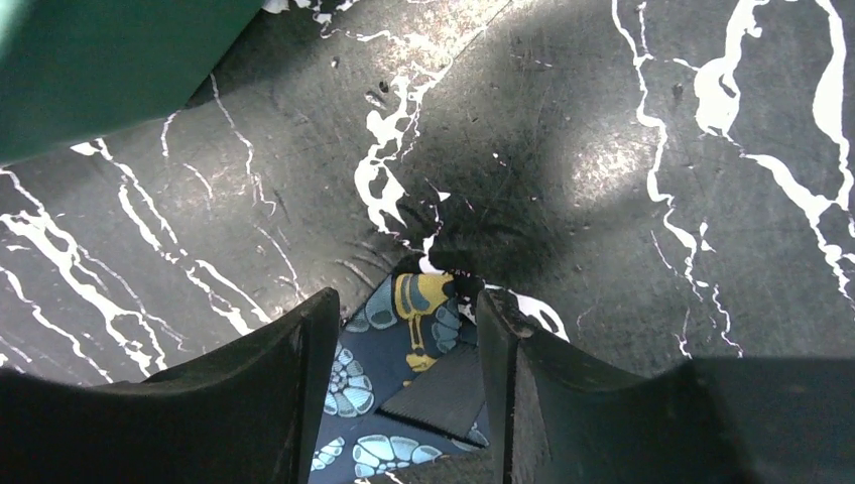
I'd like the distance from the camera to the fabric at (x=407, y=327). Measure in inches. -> 6.3 in.
